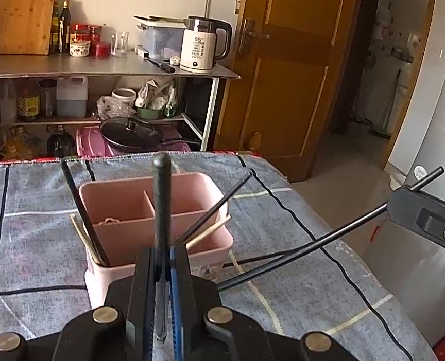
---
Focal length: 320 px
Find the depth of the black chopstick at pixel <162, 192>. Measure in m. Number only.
0.102
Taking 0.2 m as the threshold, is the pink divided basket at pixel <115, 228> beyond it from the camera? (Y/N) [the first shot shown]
Y
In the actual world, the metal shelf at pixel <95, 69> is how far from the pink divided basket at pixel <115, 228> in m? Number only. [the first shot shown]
1.069
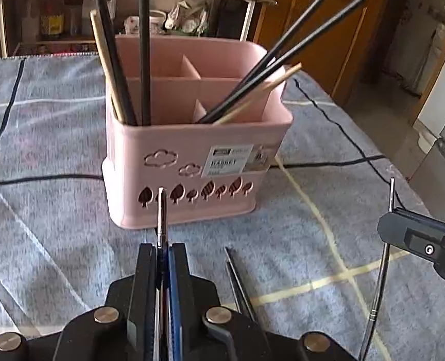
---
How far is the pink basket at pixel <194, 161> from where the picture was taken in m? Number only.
0.247
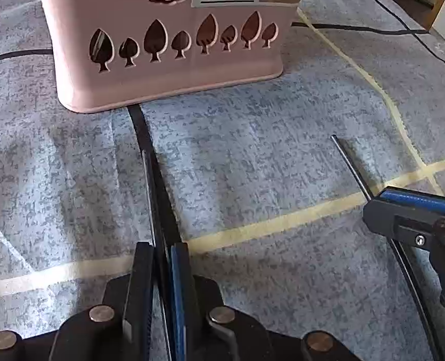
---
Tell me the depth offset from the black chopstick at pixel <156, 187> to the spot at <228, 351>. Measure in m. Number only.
-0.068
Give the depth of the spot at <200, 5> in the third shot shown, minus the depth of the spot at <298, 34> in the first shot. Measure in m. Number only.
-1.401
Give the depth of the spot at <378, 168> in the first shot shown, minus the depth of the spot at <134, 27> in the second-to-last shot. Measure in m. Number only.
1.505
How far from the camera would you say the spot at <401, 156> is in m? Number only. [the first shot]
2.639
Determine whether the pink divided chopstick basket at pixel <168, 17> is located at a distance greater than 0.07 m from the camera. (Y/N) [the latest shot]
Y
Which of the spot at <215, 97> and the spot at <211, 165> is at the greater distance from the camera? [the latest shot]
spot at <215, 97>
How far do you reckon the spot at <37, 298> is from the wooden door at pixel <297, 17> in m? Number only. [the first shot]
1.652
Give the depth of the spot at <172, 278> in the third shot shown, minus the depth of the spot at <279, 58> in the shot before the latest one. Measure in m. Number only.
-0.080
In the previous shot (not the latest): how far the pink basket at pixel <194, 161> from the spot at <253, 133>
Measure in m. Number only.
0.052
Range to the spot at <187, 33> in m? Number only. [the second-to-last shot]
1.466
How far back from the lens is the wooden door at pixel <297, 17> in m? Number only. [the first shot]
1.477
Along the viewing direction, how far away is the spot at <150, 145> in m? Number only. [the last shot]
0.152
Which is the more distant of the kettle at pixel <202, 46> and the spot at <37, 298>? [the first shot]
kettle at pixel <202, 46>
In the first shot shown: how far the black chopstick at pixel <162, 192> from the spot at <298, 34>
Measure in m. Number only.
1.692
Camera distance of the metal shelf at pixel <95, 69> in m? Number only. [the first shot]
1.152
